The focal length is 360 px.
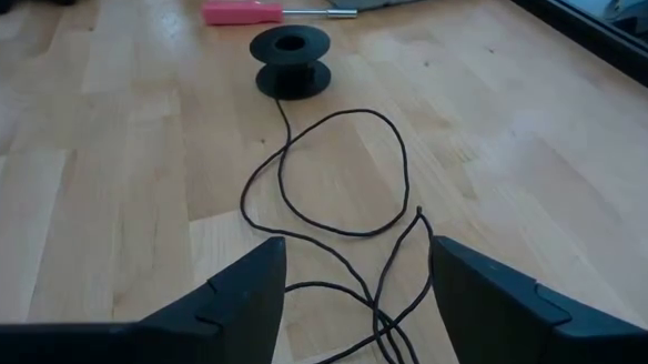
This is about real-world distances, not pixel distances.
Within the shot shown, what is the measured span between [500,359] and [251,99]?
27.2 centimetres

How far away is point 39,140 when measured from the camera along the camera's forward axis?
0.271m

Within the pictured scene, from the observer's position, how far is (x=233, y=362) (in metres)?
0.062

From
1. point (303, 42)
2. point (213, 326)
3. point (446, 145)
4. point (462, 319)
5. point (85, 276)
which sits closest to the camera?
point (213, 326)

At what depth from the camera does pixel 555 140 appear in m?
0.265

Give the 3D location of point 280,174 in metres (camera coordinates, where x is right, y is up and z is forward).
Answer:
(-0.029, 0.005, 0.242)

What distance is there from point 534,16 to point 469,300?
1.405ft

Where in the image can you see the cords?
(284, 114)

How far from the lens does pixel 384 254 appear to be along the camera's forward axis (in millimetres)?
203

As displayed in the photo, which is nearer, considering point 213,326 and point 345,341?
point 213,326

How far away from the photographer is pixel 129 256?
204mm

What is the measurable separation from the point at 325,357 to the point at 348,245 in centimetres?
6.3

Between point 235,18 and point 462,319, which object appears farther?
point 235,18

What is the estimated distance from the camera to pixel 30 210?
22.7 centimetres

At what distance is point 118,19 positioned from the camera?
1.322ft

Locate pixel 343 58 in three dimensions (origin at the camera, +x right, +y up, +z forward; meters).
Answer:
(0.018, 0.117, 0.342)

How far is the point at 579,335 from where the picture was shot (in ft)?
0.173

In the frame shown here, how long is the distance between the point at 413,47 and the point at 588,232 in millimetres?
227
